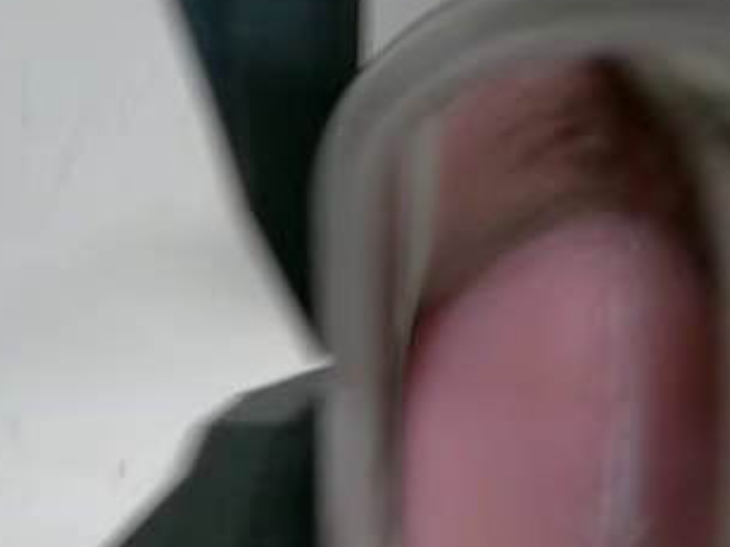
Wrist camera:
<question>Distance of the soap at pixel (550, 469) from the lens, in centimeters?</question>
<answer>5.8 cm</answer>
<question>Need depth of the case at pixel (609, 374) from the camera. Use centimeters.</question>
<answer>5.7 cm</answer>
<question>Pixel (617, 500) is how far from the camera, in centimeters?</question>
<answer>5.6 cm</answer>
